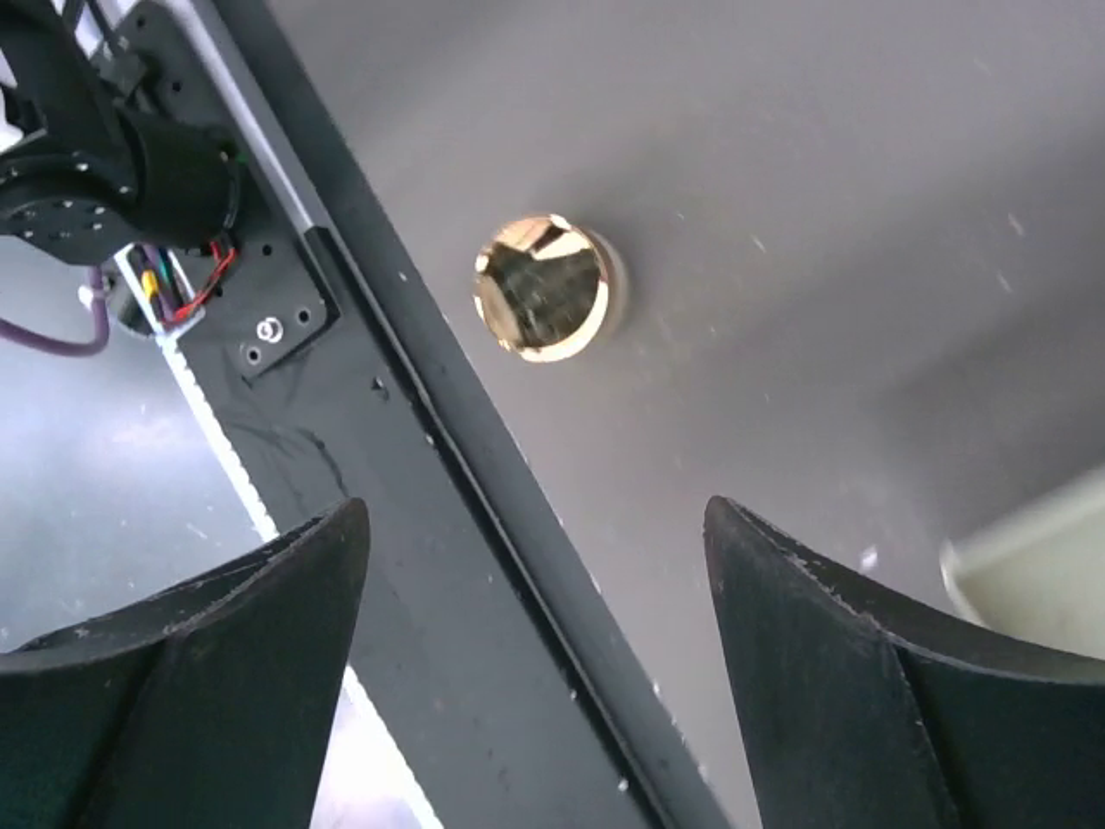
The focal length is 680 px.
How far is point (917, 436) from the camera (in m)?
0.274
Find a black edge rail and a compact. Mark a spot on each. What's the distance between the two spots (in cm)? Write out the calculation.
Black edge rail: pixel (486, 496), depth ≈ 35.5 cm
Compact: pixel (546, 287), depth ≈ 26.8 cm
Offset in the image plane ≈ 9.8 cm
Depth offset = 35.5 - 26.8 = 8.7 cm
Distance = √(offset in the image plane² + depth offset²) = √(9.8² + 8.7²) = 13.1 cm
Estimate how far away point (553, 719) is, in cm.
34.9
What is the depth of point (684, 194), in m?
0.289
